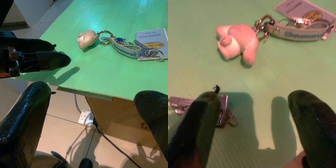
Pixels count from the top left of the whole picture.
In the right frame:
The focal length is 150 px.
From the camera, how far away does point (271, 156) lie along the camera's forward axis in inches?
4.27

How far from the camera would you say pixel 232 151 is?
10.7 cm

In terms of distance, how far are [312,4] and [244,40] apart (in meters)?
0.138

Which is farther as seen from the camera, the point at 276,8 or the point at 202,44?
the point at 276,8

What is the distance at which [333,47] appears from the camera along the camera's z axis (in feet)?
0.559

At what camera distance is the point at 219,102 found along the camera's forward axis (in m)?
0.099

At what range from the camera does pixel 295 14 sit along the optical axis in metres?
0.193

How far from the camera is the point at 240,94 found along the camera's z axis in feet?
0.426

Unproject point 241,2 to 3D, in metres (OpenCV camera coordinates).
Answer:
(-0.014, -0.109, 0.196)

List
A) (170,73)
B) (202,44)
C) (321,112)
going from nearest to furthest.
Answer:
(321,112)
(170,73)
(202,44)

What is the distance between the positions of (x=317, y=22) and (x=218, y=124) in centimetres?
16.8

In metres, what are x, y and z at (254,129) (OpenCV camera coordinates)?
(0.002, 0.035, 0.117)

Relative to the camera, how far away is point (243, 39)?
0.131 metres

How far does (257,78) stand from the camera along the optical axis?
140mm

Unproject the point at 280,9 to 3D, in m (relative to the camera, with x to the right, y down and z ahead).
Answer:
(0.038, -0.099, 0.197)

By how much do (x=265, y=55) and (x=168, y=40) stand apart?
0.347 feet

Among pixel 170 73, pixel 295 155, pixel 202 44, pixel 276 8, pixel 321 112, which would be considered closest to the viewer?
pixel 321 112

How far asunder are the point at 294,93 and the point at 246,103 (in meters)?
0.044

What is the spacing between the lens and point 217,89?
12.9 centimetres

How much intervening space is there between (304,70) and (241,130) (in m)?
0.087

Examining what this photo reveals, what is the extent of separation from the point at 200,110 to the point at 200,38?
0.109 metres

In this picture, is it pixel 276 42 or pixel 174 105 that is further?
pixel 276 42

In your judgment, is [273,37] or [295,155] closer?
[295,155]
